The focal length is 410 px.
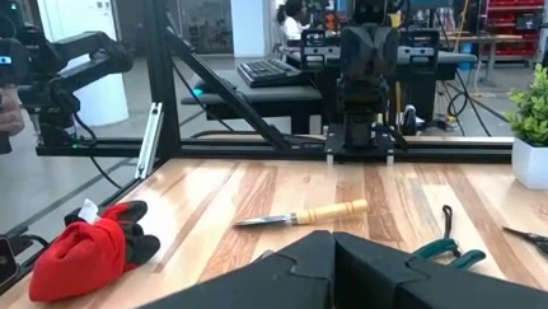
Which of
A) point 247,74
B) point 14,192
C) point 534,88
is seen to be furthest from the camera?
point 14,192

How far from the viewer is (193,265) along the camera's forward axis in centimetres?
44.5

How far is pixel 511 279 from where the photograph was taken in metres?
0.392

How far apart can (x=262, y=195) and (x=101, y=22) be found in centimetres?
398.7

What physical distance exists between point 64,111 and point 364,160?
57.8cm

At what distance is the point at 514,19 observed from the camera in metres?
4.490

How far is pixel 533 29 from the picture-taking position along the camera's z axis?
4.479m

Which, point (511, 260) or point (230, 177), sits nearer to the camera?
point (511, 260)

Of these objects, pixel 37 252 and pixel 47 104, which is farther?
pixel 47 104

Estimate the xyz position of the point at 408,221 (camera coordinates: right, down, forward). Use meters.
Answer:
(0.172, 0.086, 0.516)

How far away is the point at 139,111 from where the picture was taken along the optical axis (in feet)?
13.870

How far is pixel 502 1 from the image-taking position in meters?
4.485

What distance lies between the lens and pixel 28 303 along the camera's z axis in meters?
0.392

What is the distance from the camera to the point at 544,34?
448.3cm

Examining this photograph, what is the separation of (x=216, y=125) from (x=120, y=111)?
339.7 cm

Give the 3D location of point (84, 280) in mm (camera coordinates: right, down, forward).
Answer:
(-174, 116, 382)

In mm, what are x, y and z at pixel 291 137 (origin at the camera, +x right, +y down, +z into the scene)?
(37, -33, 847)

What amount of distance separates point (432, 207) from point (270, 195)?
233 mm

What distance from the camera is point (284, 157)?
2.526 feet

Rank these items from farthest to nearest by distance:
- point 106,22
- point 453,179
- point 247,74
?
point 106,22, point 247,74, point 453,179

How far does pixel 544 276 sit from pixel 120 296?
1.375 ft

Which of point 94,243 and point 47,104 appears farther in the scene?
point 47,104

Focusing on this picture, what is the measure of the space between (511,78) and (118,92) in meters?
4.331
